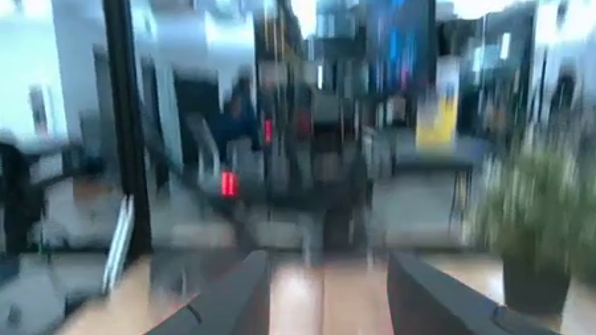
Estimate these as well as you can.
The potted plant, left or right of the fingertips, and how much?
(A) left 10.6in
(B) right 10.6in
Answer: (B) right 10.6in
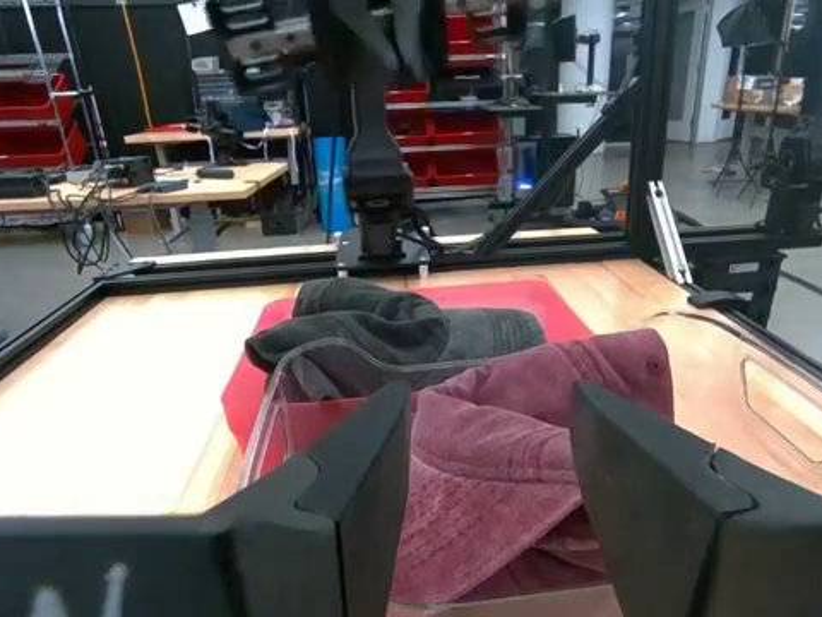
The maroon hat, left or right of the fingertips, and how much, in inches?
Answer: right 0.4in
